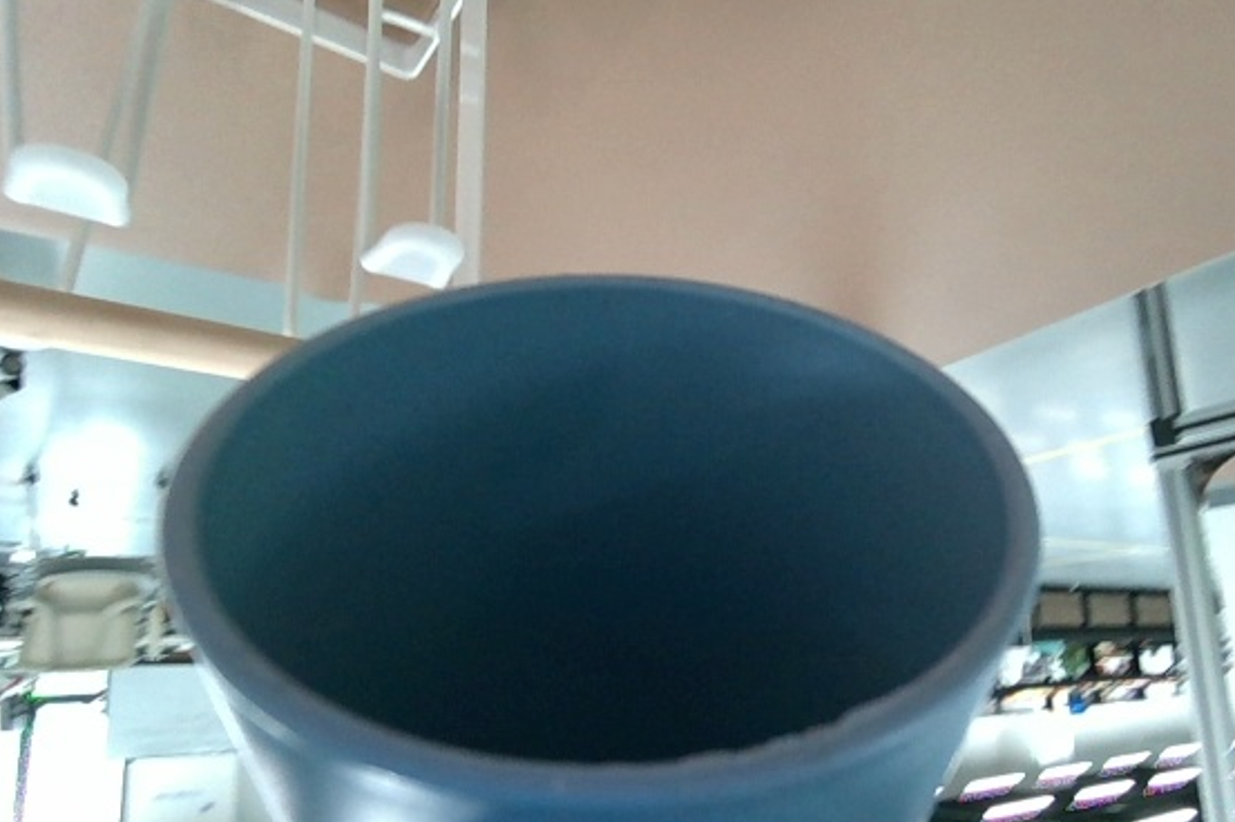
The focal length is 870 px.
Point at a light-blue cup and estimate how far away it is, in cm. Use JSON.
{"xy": [601, 597], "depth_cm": 15.6}
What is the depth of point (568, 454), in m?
0.14
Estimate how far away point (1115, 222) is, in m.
0.53
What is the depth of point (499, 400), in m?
0.14
